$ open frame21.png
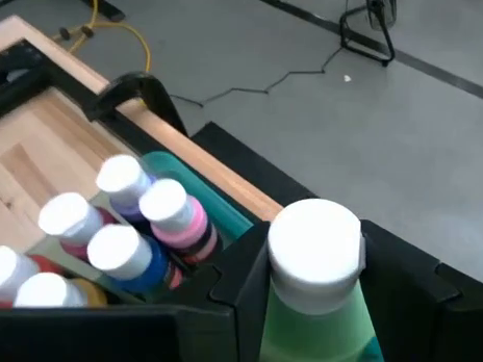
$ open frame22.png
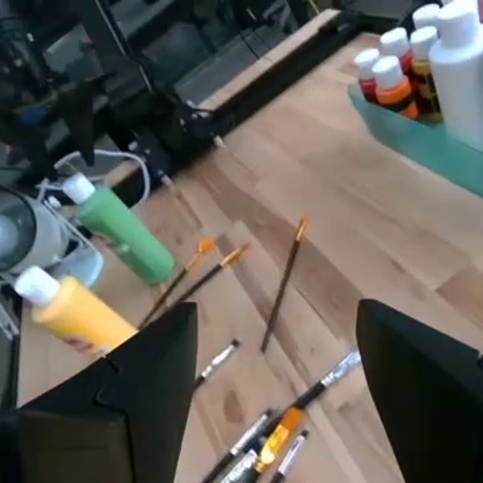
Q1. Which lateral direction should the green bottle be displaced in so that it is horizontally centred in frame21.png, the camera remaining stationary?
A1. Left

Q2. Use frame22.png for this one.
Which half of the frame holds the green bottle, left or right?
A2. Left

